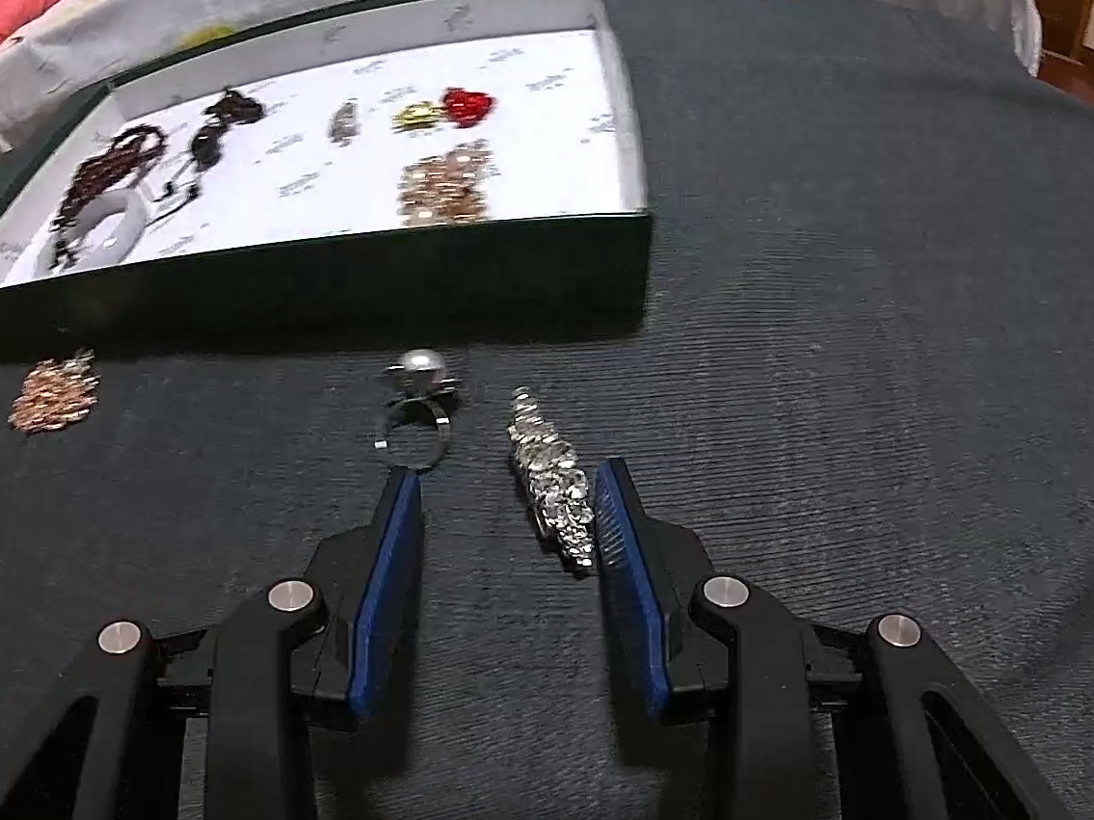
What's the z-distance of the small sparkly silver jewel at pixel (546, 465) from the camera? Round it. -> 13 centimeters
